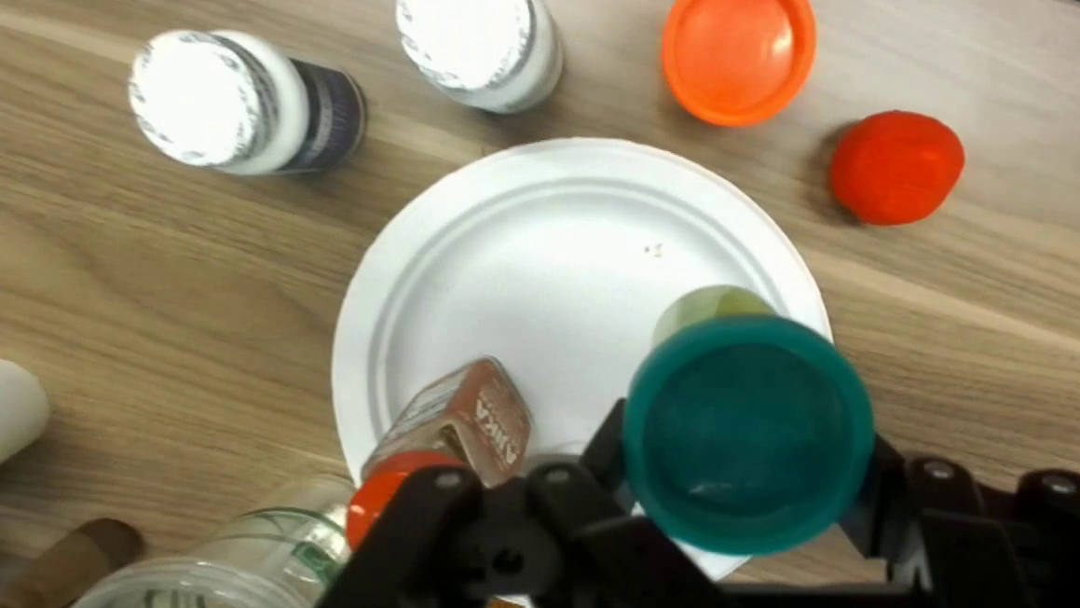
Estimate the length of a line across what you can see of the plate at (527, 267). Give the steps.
True span ~ 19.5 cm
Edges: (332, 384), (757, 206)
Apparent span = sqrt((757 - 332)**2 + (384 - 206)**2) = 461 px
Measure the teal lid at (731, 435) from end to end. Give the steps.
True span ~ 5.2 cm
Edges: (623, 435), (872, 435)
Apparent span = 872 - 623 = 249 px
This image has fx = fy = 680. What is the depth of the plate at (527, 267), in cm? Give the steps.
Depth = focal length * true span / apparent span = 680 * 19.5 / 461 = 28.8 cm
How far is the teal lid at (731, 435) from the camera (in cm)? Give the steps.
Depth = focal length * true span / apparent span = 680 * 5.2 / 249 = 14.2 cm
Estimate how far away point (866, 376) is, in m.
0.31
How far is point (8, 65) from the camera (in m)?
0.29
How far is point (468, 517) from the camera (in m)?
0.11
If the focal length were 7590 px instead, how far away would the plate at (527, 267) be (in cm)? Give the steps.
Depth = focal length * true span / apparent span = 7590 * 19.5 / 461 = 321.1 cm
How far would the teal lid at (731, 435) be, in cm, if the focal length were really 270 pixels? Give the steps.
Depth = focal length * true span / apparent span = 270 * 5.2 / 249 = 5.6 cm
